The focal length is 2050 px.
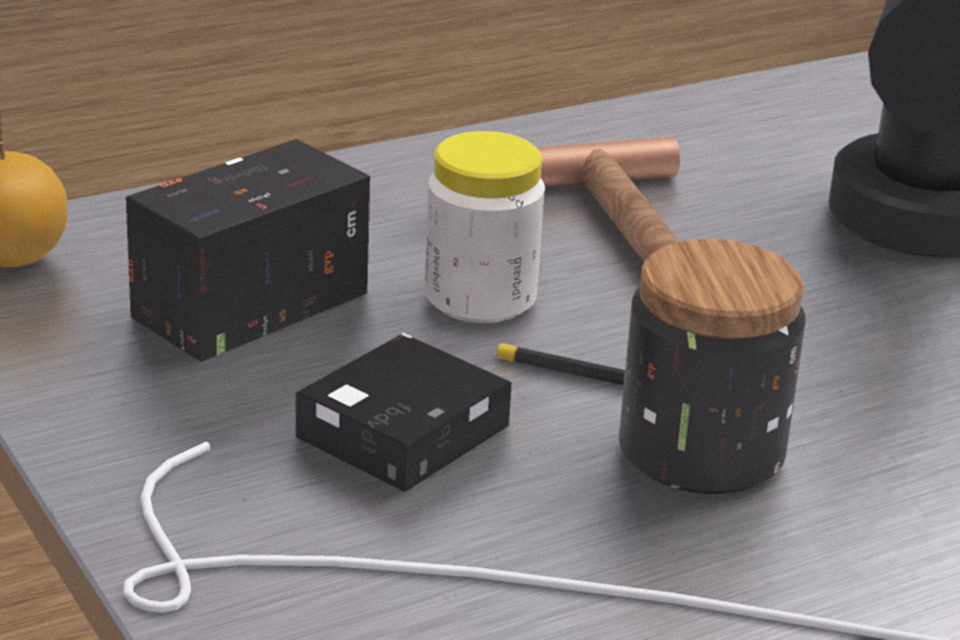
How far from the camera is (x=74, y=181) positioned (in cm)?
292.0

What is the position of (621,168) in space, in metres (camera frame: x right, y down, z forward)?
(0.089, -0.096, 1.296)

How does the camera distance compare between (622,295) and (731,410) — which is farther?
(622,295)

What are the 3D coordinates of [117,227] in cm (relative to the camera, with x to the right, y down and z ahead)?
(-22.0, -5.6, 124.2)

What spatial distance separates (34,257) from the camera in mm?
1176

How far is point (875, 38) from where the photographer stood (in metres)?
1.212

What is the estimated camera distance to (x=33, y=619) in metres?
2.051

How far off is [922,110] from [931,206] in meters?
0.060

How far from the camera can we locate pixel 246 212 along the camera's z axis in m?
1.098

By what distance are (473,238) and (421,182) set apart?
0.197 meters

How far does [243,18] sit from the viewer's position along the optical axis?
11.485 feet

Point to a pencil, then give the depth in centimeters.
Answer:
[561, 364], 111.4 centimeters

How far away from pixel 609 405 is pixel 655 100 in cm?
41.8

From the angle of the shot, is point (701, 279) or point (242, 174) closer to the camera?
point (701, 279)

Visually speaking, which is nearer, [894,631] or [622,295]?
[894,631]

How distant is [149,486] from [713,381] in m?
0.277

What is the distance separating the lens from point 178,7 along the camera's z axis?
353.1cm

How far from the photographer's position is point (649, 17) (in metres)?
3.598
